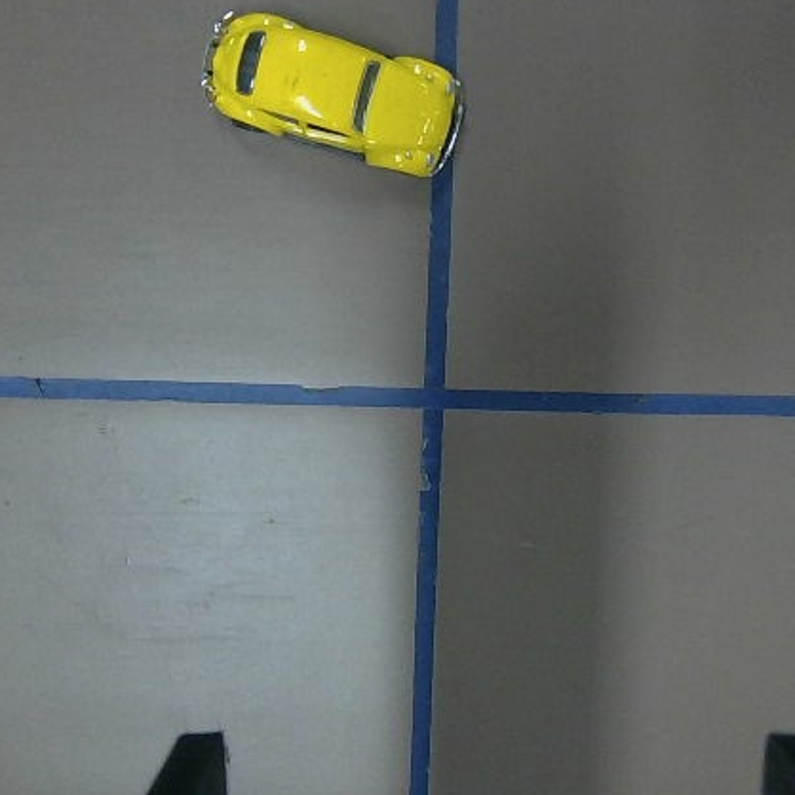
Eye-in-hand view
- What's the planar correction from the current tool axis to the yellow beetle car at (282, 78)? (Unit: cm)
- 7 centimetres left; 19 centimetres up
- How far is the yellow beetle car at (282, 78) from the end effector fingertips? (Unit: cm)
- 31 centimetres
